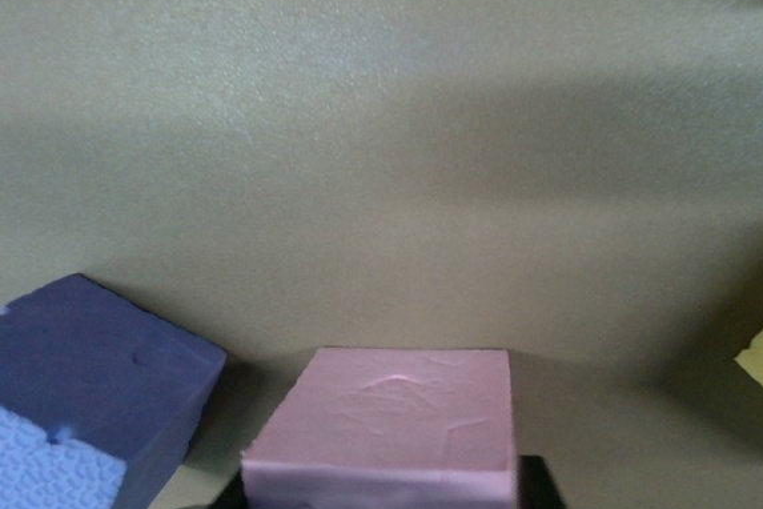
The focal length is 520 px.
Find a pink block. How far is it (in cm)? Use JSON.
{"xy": [380, 472], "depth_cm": 11.7}
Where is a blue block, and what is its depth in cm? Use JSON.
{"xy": [104, 383], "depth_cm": 13.9}
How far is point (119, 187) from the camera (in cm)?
15.9
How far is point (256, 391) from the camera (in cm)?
18.2
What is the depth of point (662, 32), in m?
0.13
